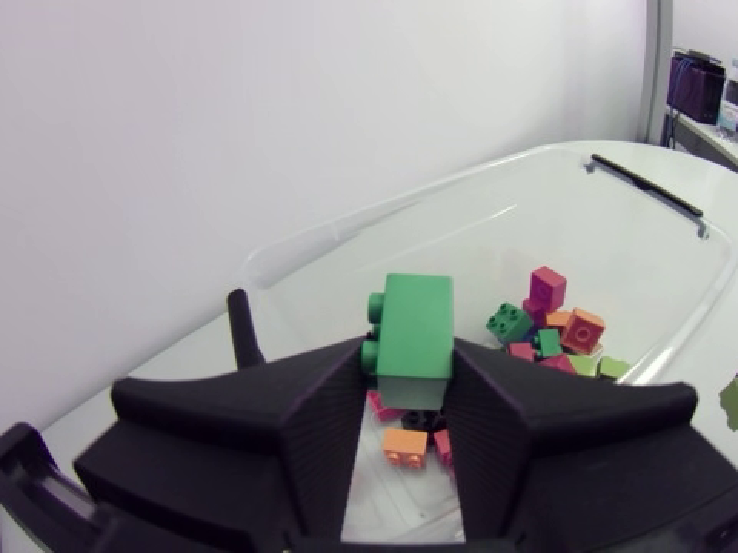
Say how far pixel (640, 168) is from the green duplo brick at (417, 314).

Just about 732 mm.

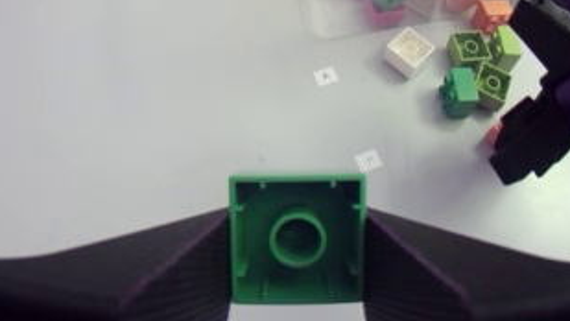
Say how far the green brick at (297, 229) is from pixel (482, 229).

Just about 253 mm.

